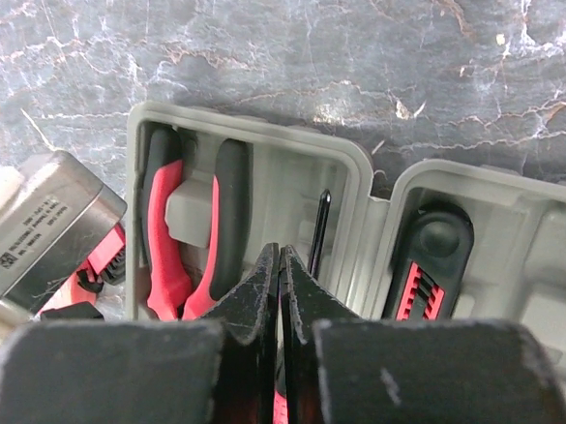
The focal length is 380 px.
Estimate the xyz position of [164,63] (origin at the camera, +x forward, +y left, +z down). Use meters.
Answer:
(0.196, 0.062, -0.077)

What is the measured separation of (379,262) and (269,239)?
0.057 meters

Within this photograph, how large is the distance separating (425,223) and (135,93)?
165mm

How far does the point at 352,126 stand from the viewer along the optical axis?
6.56 inches

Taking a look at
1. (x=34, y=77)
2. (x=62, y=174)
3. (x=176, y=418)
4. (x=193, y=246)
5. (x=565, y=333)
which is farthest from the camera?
(x=34, y=77)

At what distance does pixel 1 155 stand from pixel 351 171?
0.260 m

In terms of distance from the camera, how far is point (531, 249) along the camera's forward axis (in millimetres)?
146

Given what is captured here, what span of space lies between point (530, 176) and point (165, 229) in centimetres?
16.6

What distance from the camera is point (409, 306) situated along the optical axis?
0.515ft

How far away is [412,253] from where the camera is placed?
0.493 ft

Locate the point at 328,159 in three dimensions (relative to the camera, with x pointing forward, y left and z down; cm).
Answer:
(16.9, -2.0, -2.3)

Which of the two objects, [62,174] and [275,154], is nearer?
[62,174]

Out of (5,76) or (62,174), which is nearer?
(62,174)

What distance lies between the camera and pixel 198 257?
20.9 cm

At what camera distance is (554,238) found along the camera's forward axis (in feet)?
0.467

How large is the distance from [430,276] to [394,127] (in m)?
0.063

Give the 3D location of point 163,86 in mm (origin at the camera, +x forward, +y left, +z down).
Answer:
(200, 64, -67)

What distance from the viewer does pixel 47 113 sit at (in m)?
0.239

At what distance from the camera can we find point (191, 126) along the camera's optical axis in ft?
0.556

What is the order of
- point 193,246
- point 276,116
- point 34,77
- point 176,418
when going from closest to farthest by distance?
point 176,418, point 276,116, point 193,246, point 34,77

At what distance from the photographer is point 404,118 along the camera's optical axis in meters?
0.157

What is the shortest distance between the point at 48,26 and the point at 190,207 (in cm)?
14.6
